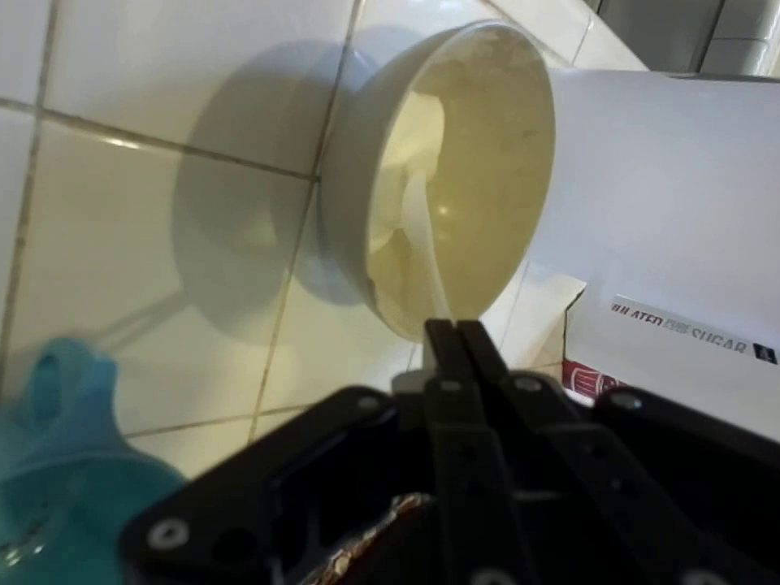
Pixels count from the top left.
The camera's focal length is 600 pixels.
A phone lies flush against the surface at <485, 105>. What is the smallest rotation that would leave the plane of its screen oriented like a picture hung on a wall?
24°.
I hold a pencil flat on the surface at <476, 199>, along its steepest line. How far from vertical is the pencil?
26°.
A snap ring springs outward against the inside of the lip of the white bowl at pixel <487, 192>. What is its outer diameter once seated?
0.112m.
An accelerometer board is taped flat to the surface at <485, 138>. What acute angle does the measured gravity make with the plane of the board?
25°.
